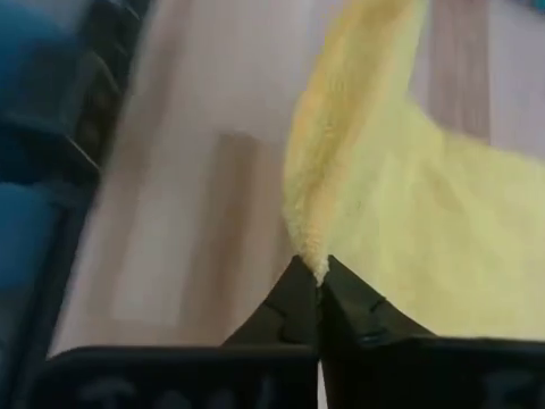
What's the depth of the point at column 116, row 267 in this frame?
around 7.3 inches
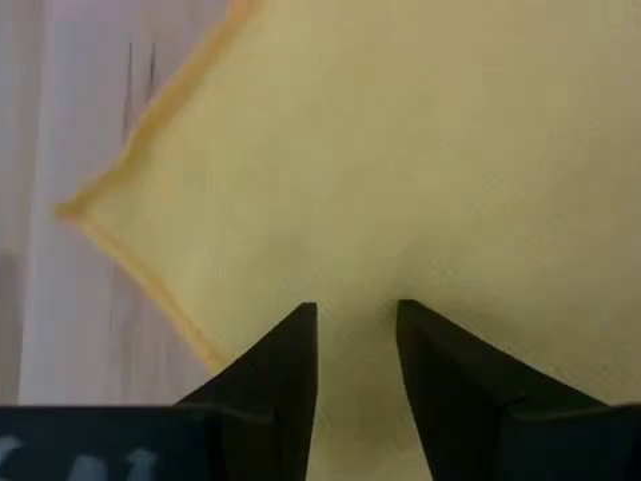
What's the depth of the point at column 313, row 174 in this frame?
around 4.8 inches
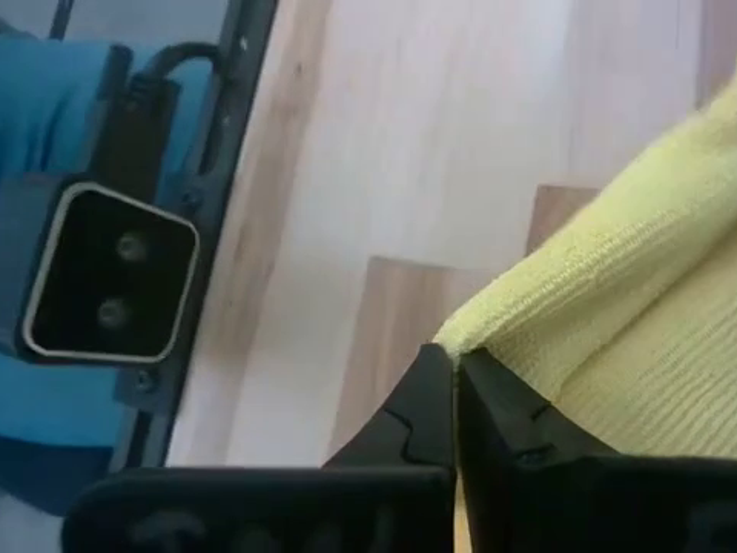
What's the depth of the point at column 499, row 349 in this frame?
around 4.0 inches
